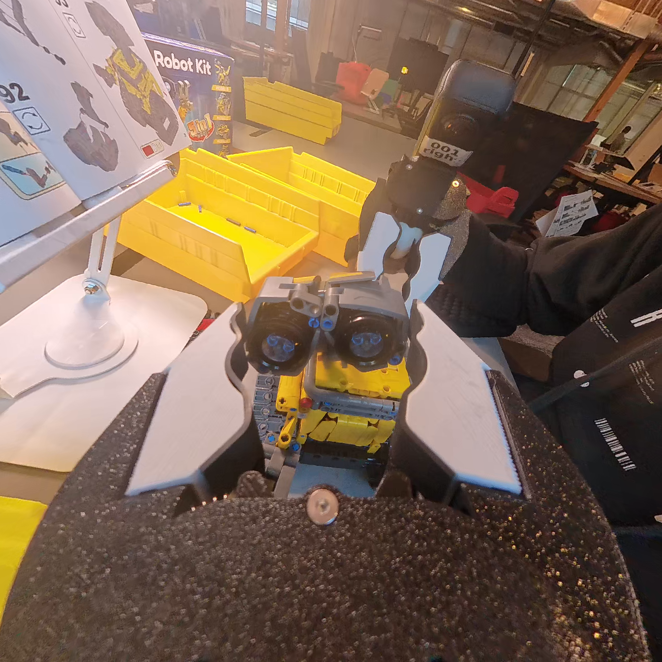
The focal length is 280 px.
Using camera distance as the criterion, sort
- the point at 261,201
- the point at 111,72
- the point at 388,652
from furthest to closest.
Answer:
the point at 261,201, the point at 111,72, the point at 388,652

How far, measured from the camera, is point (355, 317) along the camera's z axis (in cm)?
12.8

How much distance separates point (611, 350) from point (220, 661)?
0.41 metres

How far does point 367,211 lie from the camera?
0.789 ft

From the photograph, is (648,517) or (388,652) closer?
(388,652)

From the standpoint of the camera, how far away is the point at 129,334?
304 mm

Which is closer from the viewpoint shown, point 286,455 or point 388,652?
point 388,652

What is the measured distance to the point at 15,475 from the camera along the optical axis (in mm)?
206

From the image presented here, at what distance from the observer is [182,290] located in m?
0.38

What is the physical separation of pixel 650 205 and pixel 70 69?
15.488ft

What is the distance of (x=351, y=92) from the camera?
2787mm

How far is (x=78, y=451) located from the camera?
22.4 centimetres

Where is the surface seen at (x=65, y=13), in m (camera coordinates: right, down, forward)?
(-0.176, -0.211, 0.184)

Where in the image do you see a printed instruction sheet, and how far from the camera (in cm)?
(71, 89), 17.9 cm

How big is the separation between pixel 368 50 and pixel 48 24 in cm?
522.9

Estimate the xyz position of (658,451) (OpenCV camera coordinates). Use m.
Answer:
(0.280, 0.103, 0.238)

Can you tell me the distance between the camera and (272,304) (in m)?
0.13

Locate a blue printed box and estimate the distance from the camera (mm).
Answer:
(200, 100), 520 mm

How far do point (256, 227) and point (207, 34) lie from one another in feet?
8.99
